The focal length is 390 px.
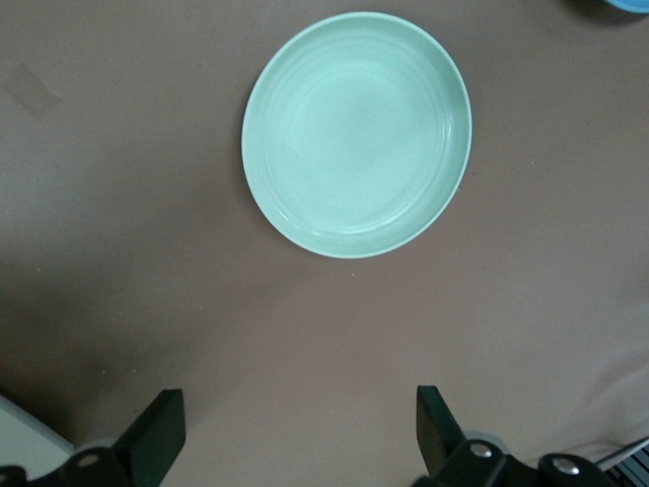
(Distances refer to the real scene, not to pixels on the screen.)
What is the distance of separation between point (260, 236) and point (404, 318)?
0.617ft

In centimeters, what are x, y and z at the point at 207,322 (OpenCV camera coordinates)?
(-11.8, 7.3, 38.2)

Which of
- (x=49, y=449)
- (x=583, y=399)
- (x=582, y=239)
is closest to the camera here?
(x=49, y=449)

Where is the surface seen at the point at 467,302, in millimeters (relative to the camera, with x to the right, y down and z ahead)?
(161, 64, 451)

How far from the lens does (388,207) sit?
0.37 m

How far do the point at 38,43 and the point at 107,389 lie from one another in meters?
0.30

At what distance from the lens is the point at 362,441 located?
50.2cm

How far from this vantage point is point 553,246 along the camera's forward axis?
44.8cm

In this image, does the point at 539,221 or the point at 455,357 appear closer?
the point at 539,221

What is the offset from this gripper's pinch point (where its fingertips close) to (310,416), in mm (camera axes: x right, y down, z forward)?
(-10, 138, 299)

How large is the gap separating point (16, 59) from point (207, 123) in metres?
0.13

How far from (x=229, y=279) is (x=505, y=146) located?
297 mm

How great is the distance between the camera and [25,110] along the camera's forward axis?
0.920ft

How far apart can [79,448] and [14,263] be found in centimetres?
20.6

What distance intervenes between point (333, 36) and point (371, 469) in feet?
1.70

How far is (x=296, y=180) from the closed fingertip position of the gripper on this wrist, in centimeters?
21.3

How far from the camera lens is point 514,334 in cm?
49.0

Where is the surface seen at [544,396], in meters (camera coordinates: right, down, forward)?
(0.308, 0.212, 0.555)

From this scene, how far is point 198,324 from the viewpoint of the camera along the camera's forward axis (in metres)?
0.38

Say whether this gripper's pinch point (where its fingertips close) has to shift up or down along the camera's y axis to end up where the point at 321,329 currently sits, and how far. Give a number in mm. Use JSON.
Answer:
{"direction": "down", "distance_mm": 24}

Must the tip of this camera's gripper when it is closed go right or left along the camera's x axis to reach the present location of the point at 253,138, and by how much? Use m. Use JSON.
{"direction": "left", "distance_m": 0.049}

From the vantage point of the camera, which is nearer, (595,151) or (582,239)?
(595,151)

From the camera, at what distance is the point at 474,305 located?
45.6 cm

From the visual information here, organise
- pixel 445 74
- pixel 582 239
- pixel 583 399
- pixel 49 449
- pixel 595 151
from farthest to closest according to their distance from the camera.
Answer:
pixel 583 399 > pixel 582 239 > pixel 595 151 > pixel 49 449 > pixel 445 74

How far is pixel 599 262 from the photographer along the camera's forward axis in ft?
1.56

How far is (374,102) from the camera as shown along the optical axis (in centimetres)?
33.1
